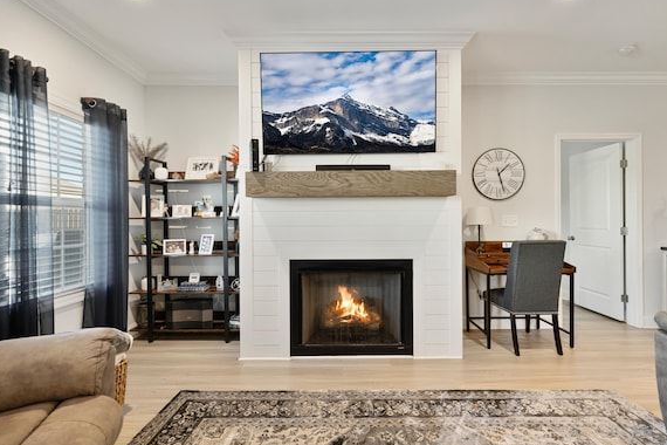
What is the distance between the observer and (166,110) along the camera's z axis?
13.1 ft

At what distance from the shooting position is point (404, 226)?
3.07 meters

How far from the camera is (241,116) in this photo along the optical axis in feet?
10.2

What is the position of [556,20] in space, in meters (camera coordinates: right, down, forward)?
(1.68, -1.52, 2.74)

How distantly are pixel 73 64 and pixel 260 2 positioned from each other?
1.62m

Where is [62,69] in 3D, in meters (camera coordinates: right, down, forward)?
(-2.05, -1.16, 2.91)

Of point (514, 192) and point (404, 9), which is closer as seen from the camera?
point (404, 9)

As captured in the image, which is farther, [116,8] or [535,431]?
[116,8]

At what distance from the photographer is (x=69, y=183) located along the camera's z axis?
301 centimetres

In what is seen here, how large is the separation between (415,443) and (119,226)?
9.49 feet

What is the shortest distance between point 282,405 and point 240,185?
5.60 ft

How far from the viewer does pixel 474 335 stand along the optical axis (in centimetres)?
363

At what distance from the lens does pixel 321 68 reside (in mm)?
3041

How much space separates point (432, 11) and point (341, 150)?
1.21m

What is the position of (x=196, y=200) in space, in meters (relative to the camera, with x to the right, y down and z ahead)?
(-1.42, -0.23, 3.94)

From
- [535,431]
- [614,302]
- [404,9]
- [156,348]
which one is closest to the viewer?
[535,431]

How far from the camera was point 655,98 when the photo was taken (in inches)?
150

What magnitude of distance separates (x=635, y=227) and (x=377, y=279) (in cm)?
293

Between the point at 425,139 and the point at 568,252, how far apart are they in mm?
3420

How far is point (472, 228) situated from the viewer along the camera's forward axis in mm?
3870

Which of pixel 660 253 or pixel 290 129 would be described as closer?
pixel 290 129

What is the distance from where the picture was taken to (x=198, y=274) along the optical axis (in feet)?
12.6

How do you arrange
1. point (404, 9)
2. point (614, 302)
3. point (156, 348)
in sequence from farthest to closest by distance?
1. point (614, 302)
2. point (156, 348)
3. point (404, 9)
